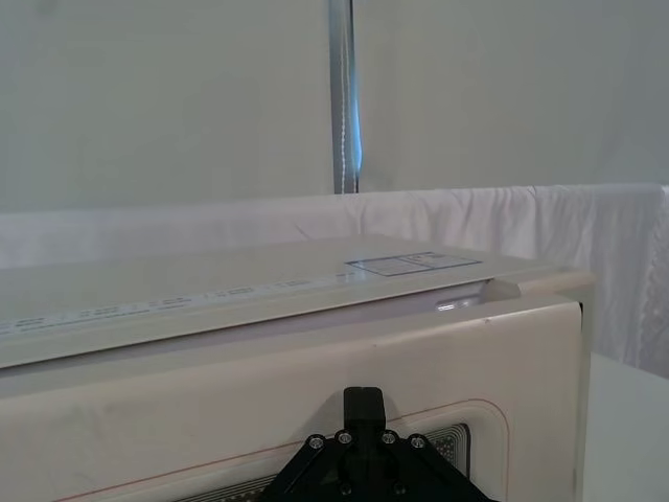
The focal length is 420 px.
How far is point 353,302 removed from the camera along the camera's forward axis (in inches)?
9.04

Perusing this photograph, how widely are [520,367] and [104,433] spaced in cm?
18.7

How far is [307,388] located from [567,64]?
119.6 centimetres

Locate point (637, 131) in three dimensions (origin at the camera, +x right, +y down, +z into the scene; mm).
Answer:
(874, -352, 1196)

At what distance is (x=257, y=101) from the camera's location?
2.504 ft

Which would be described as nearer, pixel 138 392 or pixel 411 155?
pixel 138 392

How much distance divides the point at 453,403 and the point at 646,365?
1024 mm

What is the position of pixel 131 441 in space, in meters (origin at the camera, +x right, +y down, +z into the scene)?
(-0.073, 0.067, 0.145)

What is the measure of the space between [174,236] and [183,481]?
1.249 ft

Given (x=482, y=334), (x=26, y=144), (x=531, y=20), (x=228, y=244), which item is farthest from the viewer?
(x=531, y=20)

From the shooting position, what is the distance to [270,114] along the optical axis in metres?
0.775

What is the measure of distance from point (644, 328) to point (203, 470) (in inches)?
42.73

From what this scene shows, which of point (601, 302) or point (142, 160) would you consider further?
point (601, 302)

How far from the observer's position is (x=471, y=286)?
0.889 ft

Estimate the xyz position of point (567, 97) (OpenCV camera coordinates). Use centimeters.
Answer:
(59.8, -40.1, 106.9)

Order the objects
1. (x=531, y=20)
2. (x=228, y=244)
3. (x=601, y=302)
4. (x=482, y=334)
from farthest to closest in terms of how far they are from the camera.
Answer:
(x=531, y=20), (x=601, y=302), (x=228, y=244), (x=482, y=334)

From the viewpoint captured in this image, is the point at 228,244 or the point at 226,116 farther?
the point at 226,116

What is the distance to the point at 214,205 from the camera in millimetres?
519

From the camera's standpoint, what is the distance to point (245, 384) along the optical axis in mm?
158

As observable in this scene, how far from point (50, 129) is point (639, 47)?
4.718ft

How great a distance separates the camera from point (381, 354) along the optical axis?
0.584ft

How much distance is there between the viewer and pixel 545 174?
1.077 metres

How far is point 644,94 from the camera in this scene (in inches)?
46.80
